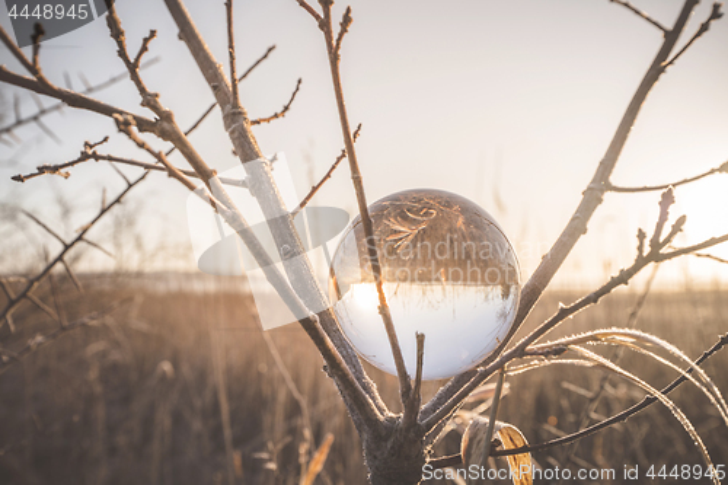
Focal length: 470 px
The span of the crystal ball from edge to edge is 3 inches.
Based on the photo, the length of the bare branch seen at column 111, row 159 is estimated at 4 inches.
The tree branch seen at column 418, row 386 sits 7 inches from the camera.
